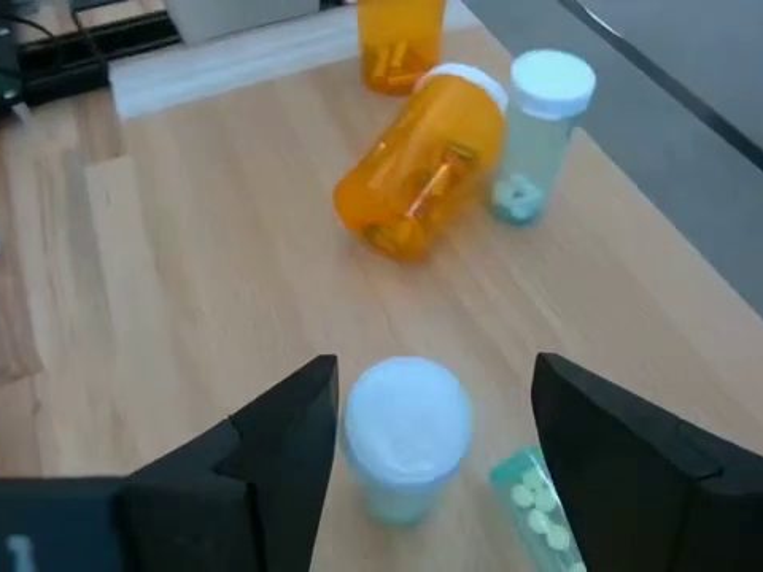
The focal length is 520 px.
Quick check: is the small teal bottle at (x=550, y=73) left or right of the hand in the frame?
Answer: right
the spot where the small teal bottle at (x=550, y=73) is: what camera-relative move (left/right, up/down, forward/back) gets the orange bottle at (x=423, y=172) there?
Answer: right by 38 mm / up by 26 mm / back by 24 mm
